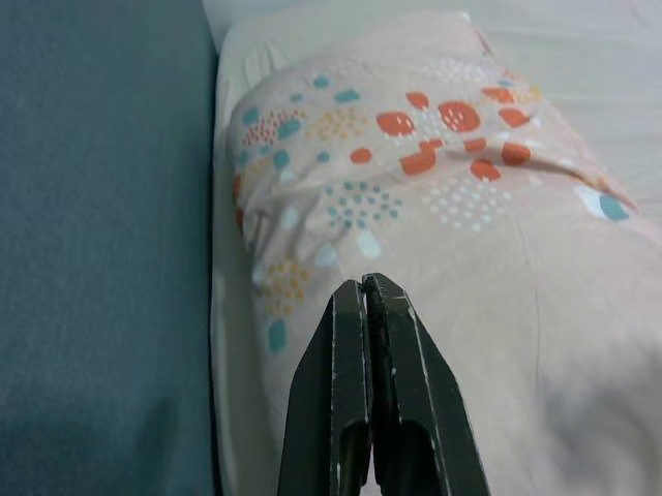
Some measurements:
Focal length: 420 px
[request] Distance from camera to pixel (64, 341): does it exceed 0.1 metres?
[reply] Yes.
